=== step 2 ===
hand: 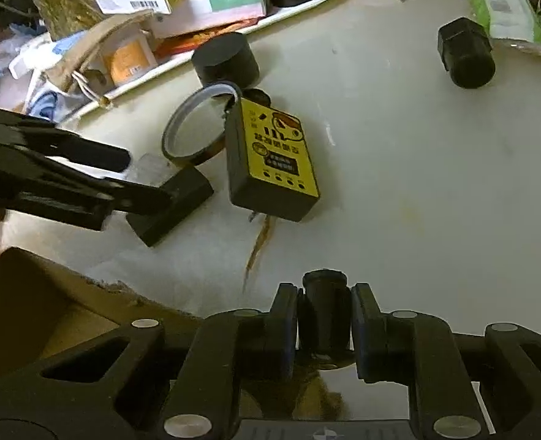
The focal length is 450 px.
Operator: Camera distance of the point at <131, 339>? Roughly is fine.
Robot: 3 in.
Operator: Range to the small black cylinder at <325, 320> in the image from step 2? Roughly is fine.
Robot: 5 in.
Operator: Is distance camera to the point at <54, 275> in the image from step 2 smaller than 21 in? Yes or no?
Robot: Yes.
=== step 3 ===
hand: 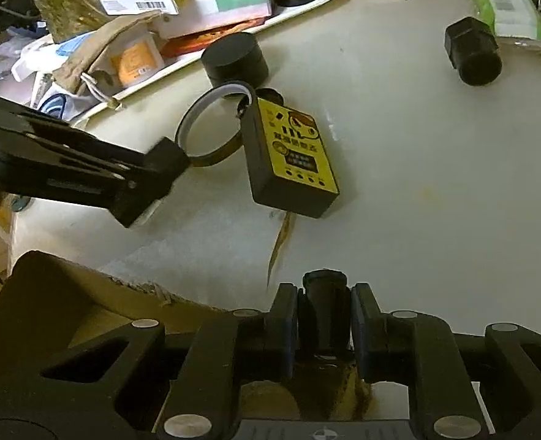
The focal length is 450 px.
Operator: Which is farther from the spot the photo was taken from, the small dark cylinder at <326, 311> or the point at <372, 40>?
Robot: The point at <372, 40>.
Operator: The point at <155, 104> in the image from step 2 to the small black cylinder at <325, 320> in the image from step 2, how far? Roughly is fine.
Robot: 16 in.
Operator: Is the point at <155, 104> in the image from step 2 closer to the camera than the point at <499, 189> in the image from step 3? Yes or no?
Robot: No.
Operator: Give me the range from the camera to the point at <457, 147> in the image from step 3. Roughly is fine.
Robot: 13 in.
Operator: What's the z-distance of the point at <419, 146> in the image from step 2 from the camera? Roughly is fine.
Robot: 13 in.
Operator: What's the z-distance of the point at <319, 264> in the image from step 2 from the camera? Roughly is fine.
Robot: 11 in.
